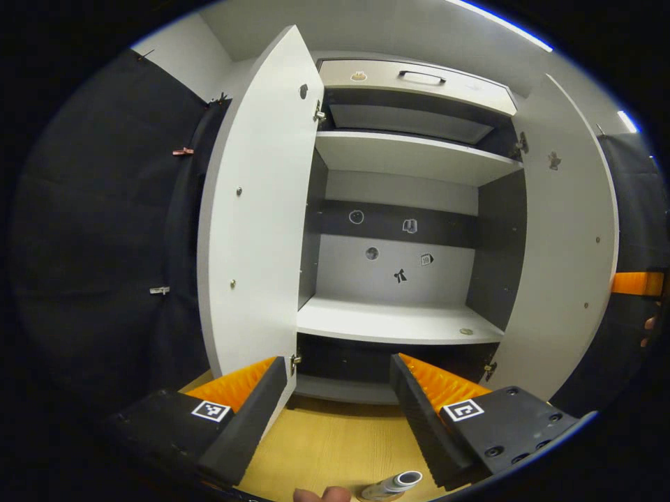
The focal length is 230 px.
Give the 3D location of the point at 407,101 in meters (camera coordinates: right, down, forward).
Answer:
(0.177, -0.424, 0.415)

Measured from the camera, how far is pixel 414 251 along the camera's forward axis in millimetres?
634

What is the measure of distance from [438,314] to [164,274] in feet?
3.457

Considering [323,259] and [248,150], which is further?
[323,259]

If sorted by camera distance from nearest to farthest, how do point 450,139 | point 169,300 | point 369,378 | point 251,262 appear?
point 251,262 → point 369,378 → point 450,139 → point 169,300

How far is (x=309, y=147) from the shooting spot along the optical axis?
1.214ft

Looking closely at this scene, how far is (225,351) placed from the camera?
183mm

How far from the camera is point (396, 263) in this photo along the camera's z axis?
0.645 m

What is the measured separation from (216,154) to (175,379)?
1202mm

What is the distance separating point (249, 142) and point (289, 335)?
363mm

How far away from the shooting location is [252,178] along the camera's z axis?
209 mm

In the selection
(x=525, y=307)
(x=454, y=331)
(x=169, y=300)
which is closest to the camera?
(x=525, y=307)

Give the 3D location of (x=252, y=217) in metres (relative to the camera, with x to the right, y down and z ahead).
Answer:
(-0.088, -0.040, 0.224)

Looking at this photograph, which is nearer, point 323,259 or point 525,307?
point 525,307

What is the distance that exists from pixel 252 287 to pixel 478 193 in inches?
27.88

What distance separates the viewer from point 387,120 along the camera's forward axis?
0.553 m

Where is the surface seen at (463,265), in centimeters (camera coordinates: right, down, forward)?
(40.2, 4.9, 61.4)

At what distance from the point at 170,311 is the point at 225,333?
894 millimetres

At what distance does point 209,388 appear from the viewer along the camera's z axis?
3.33 inches

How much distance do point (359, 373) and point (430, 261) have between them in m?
0.422

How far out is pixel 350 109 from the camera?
507 millimetres

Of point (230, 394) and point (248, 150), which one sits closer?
point (230, 394)

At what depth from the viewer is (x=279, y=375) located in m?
0.124
